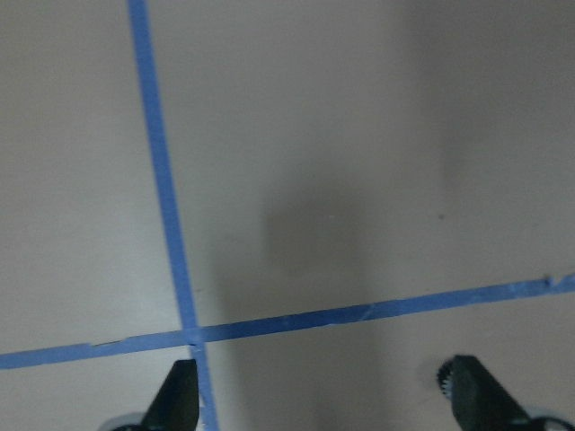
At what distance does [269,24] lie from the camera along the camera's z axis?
0.220 metres

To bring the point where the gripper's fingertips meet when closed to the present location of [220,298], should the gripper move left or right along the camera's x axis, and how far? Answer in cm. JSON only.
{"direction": "left", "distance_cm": 5.3}

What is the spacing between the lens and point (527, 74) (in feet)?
0.725

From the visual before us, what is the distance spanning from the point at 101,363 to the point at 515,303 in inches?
9.82

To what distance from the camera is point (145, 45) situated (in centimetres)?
22.4

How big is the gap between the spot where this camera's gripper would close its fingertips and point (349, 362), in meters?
0.098

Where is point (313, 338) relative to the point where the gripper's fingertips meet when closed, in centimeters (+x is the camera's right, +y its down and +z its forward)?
(0.1, 1.5, 8.9)

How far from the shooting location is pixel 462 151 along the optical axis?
22.9 cm

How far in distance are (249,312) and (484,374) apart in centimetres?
14.6

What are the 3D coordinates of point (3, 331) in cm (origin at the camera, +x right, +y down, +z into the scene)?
(-17.5, 7.0, 25.3)

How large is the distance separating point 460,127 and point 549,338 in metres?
0.136

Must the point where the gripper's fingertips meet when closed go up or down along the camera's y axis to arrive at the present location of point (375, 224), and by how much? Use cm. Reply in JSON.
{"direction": "up", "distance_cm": 5.4}

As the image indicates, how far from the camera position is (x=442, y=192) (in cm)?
23.3

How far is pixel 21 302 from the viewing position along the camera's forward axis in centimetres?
25.0

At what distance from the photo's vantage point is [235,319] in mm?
248

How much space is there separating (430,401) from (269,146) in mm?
181

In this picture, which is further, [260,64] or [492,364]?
[492,364]

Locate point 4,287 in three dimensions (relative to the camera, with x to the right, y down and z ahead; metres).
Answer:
(-0.171, 0.042, 0.248)

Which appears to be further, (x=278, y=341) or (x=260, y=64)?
(x=278, y=341)

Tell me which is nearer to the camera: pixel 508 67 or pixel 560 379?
pixel 508 67

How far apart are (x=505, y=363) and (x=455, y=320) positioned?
0.041 m

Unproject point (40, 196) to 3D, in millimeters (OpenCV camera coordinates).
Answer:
(-143, -12, 239)

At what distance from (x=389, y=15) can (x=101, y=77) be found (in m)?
0.158

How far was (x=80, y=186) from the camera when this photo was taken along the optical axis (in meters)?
0.237

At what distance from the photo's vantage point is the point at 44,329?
9.93 inches
